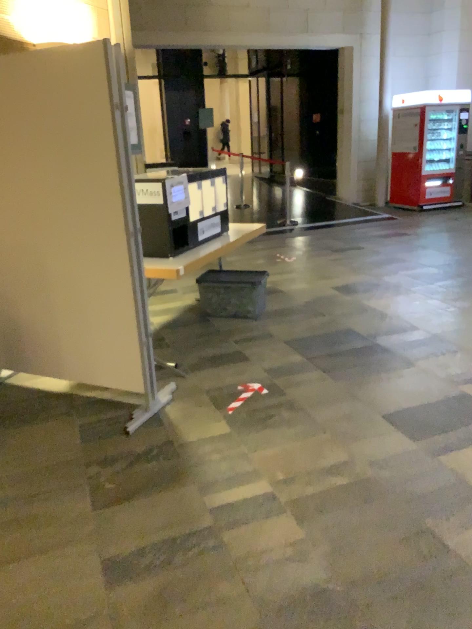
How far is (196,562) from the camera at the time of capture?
6.34 ft

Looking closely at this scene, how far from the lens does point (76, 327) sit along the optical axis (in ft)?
9.97

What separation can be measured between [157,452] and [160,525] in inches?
21.1

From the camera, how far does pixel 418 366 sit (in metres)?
3.43

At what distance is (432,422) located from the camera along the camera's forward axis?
2.77 m

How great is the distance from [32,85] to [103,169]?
1.87ft

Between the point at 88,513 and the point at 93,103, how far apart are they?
1886mm

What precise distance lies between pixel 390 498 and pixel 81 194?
6.83 feet

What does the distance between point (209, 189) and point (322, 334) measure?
1415 millimetres

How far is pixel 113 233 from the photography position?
2729 mm

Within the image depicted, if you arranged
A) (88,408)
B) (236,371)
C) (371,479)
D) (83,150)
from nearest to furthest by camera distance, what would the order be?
1. (371,479)
2. (83,150)
3. (88,408)
4. (236,371)

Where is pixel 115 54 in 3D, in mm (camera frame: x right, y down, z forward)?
(-571, -1213, 2512)

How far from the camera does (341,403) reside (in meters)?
3.01

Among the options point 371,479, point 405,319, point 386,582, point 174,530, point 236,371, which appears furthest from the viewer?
point 405,319

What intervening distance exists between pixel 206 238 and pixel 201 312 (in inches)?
34.6

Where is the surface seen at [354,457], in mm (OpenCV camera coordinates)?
(567, 712, 2504)

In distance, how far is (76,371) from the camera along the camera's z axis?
124 inches

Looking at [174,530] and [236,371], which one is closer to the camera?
[174,530]

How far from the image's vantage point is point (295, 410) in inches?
117

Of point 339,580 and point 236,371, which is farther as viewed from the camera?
point 236,371

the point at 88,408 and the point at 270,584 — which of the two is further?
the point at 88,408

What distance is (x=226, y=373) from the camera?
3486 millimetres

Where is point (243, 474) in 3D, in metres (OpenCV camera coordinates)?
(0.04, 0.77, 2.43)
